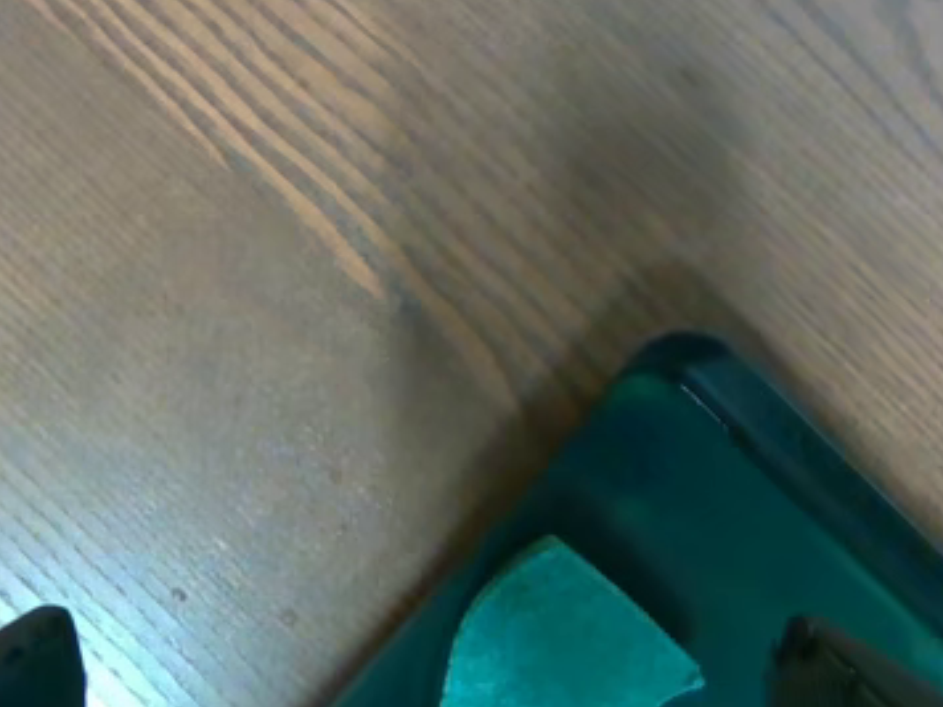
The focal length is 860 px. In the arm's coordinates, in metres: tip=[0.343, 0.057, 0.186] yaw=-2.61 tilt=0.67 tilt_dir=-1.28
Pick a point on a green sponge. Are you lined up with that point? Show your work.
Green sponge: pixel (565, 668)
Spot straight below the gripper: (313, 562)
Gap right in the image ≈ 0.076 m
Gap up in the image ≈ -0.029 m
Image right, in the arm's axes = (cos(yaw), sin(yaw)) = (cos(-2.61), sin(-2.61)) = (-0.862, -0.507)
Image up, in the arm's axes = (-sin(yaw), cos(yaw)) = (0.507, -0.862)
Move = gap right × image right + gap up × image up = 0.076 × (-0.862, -0.507) + (-0.029) × (0.507, -0.862) = (-0.080, -0.014) m
Goal = tip + move = (0.343, 0.057) + (-0.080, -0.014) = (0.263, 0.043) m
Distance to move = √((-0.080)² + (-0.014)²) = 0.081 m
Lined up (within 0.02 m)? 0.081 ≥ 0.02, so no
